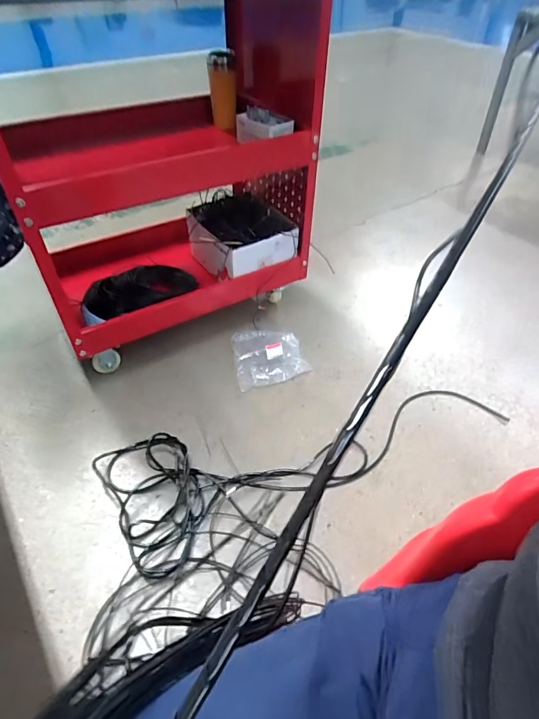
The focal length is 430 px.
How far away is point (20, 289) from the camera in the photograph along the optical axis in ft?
5.147

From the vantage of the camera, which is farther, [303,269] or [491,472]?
[303,269]

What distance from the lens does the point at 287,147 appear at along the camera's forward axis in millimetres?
1107

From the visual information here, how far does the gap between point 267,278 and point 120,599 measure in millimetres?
922

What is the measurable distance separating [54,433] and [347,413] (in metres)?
0.768

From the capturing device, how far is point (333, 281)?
1.495m

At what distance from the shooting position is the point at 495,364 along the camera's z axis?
1.277 meters

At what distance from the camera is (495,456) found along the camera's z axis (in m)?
1.048

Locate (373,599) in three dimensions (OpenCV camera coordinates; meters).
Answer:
(0.107, 0.246, 0.441)

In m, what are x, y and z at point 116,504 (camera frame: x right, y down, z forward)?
(-0.337, 0.320, 0.949)

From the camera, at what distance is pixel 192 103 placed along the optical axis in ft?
5.102

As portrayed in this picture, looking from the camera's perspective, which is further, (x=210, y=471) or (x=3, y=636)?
(x=210, y=471)

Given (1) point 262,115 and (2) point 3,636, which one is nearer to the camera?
(2) point 3,636

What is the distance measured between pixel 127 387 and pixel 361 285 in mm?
886

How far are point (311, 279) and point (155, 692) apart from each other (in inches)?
49.18

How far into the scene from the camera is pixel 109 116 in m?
1.586

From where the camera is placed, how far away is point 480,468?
1015 millimetres

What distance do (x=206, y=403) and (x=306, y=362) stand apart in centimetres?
31.4

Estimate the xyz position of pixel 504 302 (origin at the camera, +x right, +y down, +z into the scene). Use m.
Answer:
(0.731, -0.178, 1.337)

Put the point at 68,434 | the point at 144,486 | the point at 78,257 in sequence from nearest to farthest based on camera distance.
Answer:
the point at 144,486 → the point at 68,434 → the point at 78,257

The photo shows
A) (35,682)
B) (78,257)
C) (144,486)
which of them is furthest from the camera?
(78,257)

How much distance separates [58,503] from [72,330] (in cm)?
40.7

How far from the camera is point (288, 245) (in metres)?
1.293
